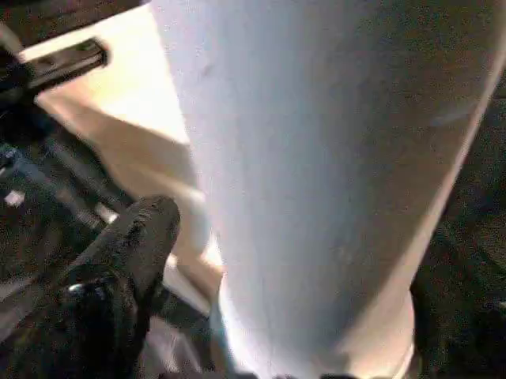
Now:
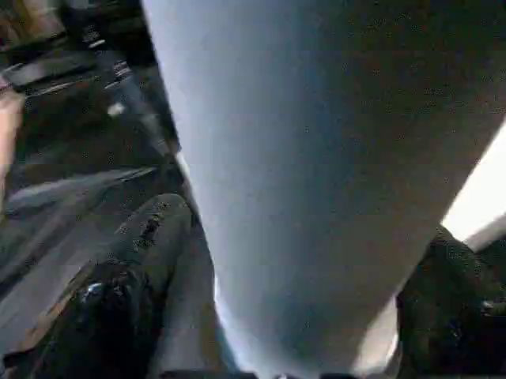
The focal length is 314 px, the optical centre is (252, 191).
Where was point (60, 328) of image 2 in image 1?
on the gripper
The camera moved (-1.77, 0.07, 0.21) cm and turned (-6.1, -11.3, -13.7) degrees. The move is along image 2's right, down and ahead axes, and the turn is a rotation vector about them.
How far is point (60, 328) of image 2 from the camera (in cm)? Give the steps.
Match in image 1: it moves with the camera, so can't triangulate
Estimated depth ≈ 5.4 cm
